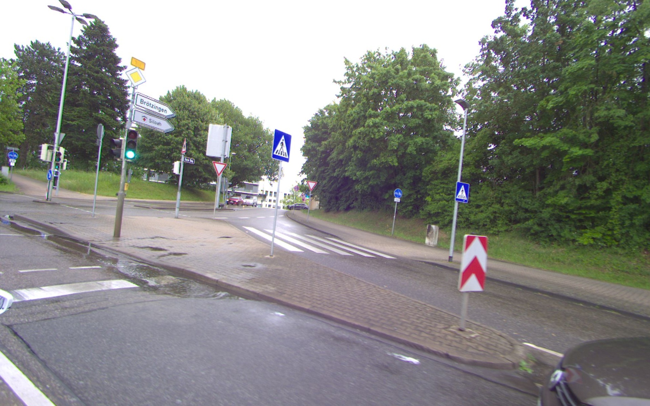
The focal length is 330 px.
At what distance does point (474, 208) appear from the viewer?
20.1 m

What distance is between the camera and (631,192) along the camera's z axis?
46.7 feet

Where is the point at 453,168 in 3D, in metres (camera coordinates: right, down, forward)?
(8.55, -2.80, 22.54)

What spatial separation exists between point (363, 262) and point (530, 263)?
915cm

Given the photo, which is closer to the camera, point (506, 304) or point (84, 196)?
point (506, 304)

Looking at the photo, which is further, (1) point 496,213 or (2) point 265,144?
(2) point 265,144

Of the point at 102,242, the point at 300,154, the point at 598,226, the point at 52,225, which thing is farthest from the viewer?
the point at 300,154

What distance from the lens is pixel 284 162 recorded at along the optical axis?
8999 millimetres

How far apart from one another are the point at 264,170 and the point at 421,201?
156ft

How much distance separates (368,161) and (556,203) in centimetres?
1344

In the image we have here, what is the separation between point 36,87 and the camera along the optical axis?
153 feet

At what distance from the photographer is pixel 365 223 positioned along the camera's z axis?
95.0 ft

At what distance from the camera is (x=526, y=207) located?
1676cm

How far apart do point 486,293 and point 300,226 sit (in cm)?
1842

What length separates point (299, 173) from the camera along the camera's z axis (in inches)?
2046

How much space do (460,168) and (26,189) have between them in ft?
114

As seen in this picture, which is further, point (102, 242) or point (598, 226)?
point (598, 226)

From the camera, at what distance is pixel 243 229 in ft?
52.9

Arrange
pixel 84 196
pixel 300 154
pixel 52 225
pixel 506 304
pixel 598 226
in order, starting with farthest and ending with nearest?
pixel 300 154
pixel 84 196
pixel 598 226
pixel 52 225
pixel 506 304

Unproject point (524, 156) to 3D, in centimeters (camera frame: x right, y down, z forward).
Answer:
(1036, -277, 1746)

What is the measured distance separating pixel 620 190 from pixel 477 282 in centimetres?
1462

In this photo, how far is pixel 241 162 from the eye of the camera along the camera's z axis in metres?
65.9

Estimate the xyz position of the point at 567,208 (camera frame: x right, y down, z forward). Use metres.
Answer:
(11.48, -0.15, 15.90)
